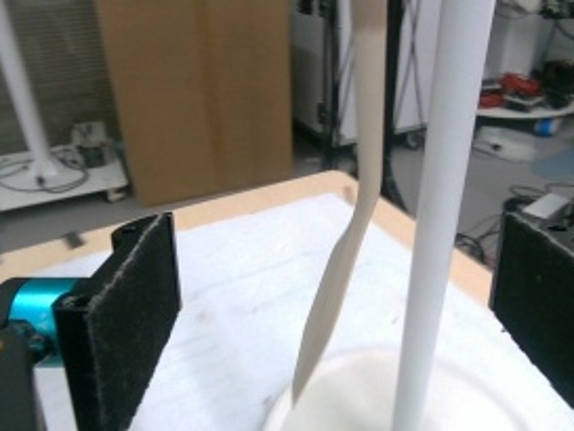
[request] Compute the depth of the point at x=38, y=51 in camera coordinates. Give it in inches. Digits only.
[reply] 87.0
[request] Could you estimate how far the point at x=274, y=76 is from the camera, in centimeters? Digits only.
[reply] 201.5
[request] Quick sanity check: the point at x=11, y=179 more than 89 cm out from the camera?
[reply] Yes
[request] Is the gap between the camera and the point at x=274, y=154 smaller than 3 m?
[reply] Yes
